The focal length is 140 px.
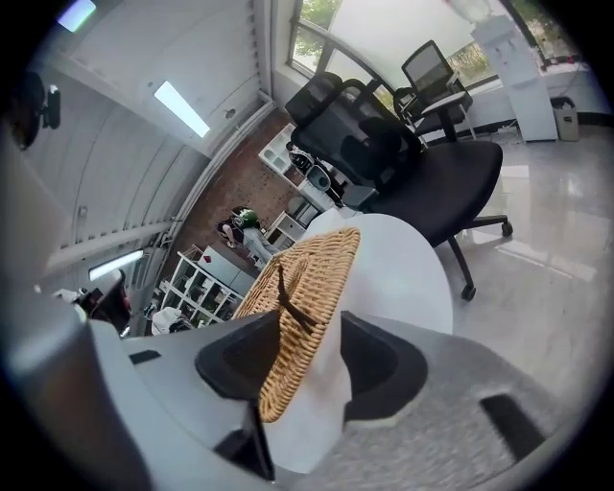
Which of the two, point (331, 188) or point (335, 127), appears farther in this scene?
point (331, 188)

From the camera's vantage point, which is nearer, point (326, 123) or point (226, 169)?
point (326, 123)

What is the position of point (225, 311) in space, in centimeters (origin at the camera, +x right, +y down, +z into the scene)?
(-224.1, 188.7, 342.3)

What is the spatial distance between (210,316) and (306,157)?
4.09 metres

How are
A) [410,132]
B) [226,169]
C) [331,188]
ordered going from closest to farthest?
1. [410,132]
2. [331,188]
3. [226,169]

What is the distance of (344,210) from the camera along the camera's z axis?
7.715 ft

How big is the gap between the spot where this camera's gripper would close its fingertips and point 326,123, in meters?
0.87

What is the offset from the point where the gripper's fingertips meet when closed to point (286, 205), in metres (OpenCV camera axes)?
(-0.511, -0.912, 3.239)

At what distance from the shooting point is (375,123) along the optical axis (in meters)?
0.60

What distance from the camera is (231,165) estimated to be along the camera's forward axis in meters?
2.87

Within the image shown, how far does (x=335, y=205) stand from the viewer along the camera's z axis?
2.87 metres

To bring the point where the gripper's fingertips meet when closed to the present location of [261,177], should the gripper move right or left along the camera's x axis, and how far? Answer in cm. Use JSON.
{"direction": "left", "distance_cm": 106.5}

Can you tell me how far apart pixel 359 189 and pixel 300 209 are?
282.0 cm

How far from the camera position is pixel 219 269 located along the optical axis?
2794 millimetres

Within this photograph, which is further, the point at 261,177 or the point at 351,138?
the point at 261,177

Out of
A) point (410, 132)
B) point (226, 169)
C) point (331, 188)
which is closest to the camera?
point (410, 132)

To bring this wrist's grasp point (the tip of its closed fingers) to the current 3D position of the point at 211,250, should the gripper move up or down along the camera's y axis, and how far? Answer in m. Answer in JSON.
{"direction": "down", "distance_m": 0.129}

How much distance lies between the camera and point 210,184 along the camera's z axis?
2.88 m

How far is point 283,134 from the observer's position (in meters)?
2.67

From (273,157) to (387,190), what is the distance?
277.3 cm

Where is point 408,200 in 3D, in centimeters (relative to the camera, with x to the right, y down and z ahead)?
(42.9, -17.7, 54.0)

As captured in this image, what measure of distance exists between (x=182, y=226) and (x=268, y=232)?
231.7 cm

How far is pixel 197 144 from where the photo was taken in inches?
73.52

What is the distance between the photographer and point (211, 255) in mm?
2695

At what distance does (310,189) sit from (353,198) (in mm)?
2446

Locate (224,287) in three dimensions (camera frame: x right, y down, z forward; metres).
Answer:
(-1.837, 0.999, 2.869)

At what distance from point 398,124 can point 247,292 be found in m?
3.56
